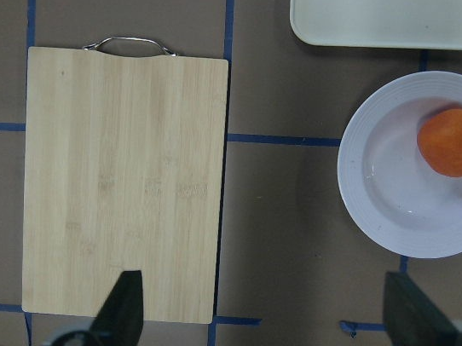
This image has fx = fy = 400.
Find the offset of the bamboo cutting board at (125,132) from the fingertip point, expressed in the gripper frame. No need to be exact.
14 cm to the left; 3 cm up; 33 cm forward.

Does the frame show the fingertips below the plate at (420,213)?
Yes.

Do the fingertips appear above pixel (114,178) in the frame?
No.

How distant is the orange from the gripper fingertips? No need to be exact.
37 cm.

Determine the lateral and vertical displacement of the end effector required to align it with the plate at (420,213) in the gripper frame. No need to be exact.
22 cm to the right; 7 cm down.

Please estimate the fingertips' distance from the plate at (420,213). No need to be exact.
40 cm.

